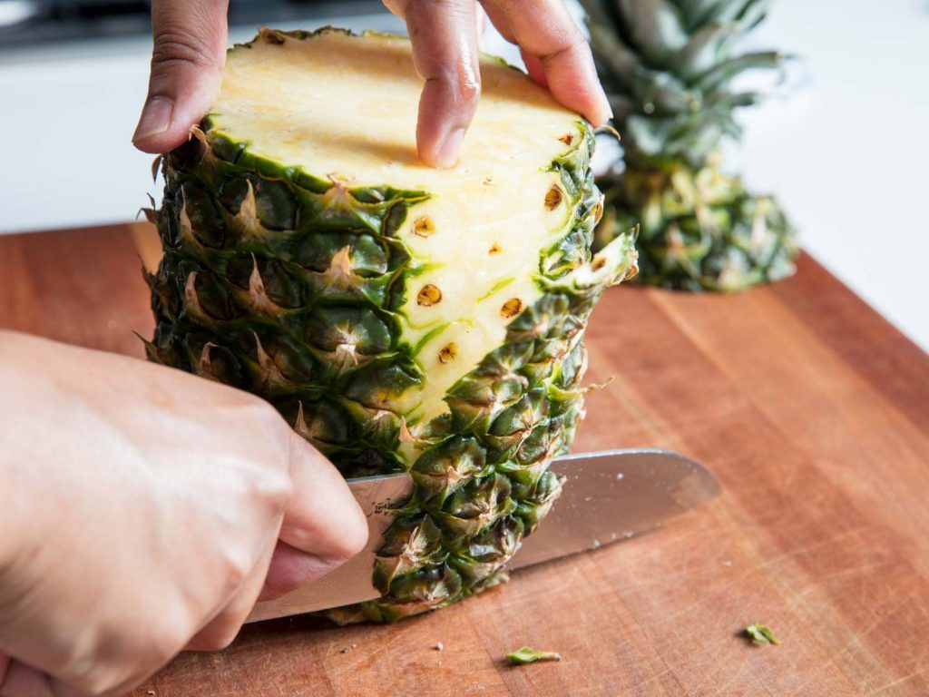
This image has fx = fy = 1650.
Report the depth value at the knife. 45.7 centimeters
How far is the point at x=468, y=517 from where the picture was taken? 41.1 centimeters
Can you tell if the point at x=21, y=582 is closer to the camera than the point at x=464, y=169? yes
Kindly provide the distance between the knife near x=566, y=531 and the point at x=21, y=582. 17.8 centimeters
